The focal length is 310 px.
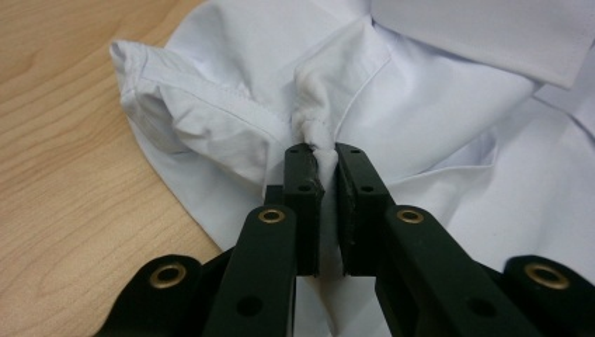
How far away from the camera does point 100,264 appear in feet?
0.386

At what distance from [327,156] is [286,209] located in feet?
0.091

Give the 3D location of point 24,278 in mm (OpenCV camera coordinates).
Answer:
(-102, 41, 113)

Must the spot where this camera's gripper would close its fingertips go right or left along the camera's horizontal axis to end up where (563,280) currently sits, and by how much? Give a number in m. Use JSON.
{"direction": "right", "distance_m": 0.041}

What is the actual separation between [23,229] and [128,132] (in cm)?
5.8

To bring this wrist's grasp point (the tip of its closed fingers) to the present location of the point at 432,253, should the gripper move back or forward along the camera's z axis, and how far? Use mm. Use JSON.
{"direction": "back", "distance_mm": 52}

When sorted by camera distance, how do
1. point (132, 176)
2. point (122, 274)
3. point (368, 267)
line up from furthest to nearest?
point (132, 176) → point (122, 274) → point (368, 267)

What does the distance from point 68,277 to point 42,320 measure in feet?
0.049

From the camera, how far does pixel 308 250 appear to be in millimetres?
82

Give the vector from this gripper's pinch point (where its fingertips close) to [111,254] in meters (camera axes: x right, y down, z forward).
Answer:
(-0.083, 0.027, 0.006)

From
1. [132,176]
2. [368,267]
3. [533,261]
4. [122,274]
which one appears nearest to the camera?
[533,261]

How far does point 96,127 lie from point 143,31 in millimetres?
79

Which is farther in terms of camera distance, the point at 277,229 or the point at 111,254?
the point at 111,254

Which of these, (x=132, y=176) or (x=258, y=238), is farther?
(x=132, y=176)

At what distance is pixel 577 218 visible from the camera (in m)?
0.153

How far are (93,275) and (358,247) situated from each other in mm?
102

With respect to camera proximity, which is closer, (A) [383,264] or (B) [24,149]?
(A) [383,264]

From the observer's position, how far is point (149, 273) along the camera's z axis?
0.059 meters

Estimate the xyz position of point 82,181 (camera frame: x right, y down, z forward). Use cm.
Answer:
(-9.6, 0.6, 13.5)

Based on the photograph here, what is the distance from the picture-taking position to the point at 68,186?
0.438 ft

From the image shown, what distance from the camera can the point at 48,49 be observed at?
0.580 ft

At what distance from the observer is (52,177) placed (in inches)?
5.31

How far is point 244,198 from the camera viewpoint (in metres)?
0.120

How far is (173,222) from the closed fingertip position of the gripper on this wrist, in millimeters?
65

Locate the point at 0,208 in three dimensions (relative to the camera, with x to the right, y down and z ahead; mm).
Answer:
(-123, 16, 126)

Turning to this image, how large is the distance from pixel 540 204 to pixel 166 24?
244 millimetres

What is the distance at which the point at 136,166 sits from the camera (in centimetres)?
14.1
